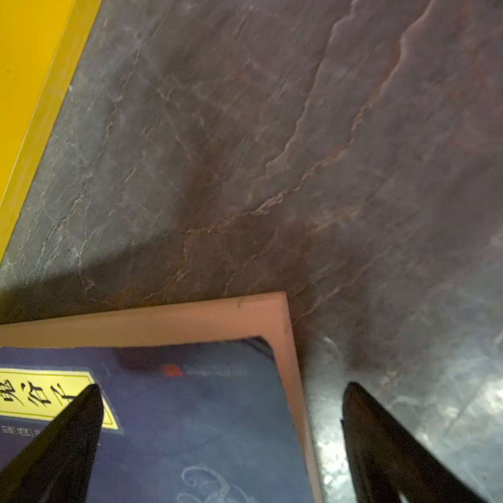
> L/R offset to the blue-swirl book at column 201, row 435 from the tips?
Left by 0.5 cm.
> For the blue-swirl book at column 201, row 435, give the up-or-down offset from the gripper's boresight in the wrist image.
Down by 2.3 cm.
> What depth would a depth sensor at the camera report for the blue-swirl book at column 201, row 435?
10.9 cm.
